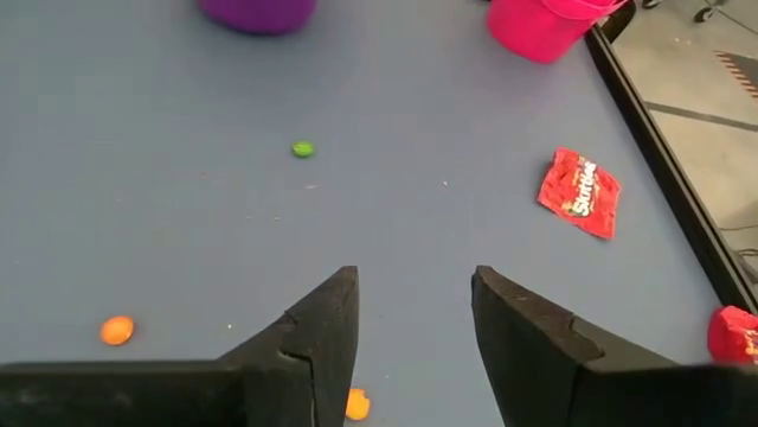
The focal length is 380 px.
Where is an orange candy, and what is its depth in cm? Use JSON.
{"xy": [116, 330], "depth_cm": 19.9}
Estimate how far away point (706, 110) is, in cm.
242.4
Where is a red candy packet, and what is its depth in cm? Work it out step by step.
Location: (580, 190)
Endpoints: (547, 173), (615, 211)
Span in pixels = √((615 - 547)² + (211 - 173)²) = 78 px
Real span ≈ 7.4 cm
Distance from the camera = focal length · real span / span in pixels = 380 · 7.4 / 78 = 36.1 cm
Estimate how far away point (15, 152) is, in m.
0.236
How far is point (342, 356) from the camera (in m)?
0.082
